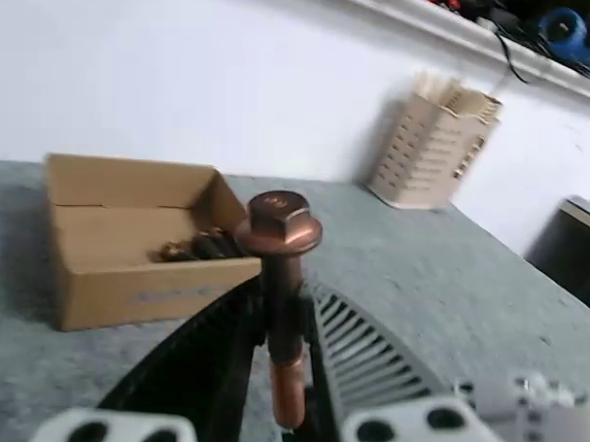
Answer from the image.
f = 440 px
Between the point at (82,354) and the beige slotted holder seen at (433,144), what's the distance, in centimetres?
54.4 cm
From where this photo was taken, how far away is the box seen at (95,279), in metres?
0.281 m
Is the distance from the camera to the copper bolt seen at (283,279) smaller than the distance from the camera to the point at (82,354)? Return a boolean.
true
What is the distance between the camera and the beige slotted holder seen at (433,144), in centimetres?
65.3 cm
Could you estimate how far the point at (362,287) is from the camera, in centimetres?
47.9 cm
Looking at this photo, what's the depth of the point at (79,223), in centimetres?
39.1 cm
